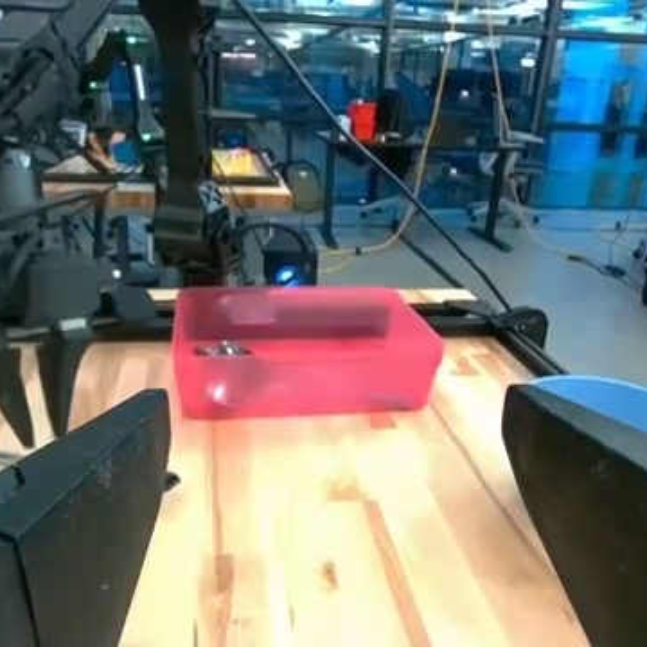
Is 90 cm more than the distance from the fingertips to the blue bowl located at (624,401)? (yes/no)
Yes.
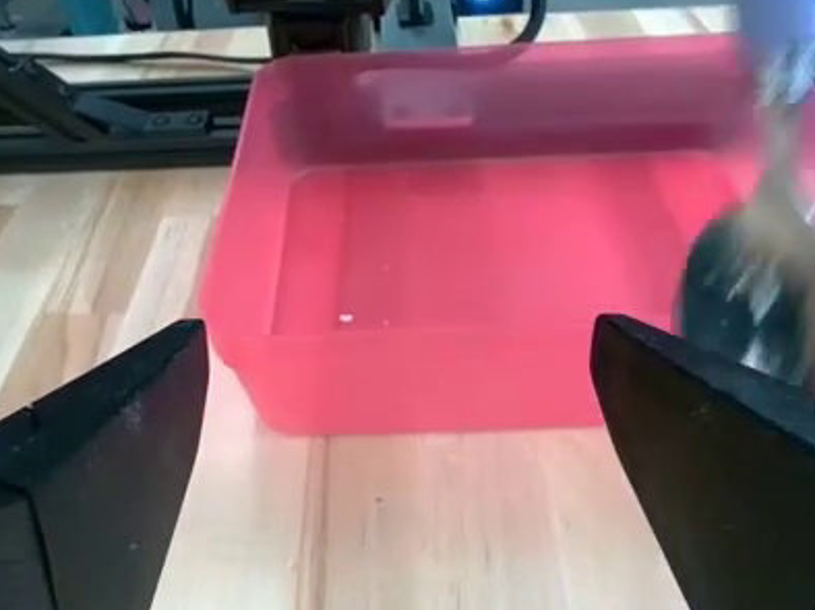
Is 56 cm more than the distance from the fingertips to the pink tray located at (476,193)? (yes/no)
Yes.
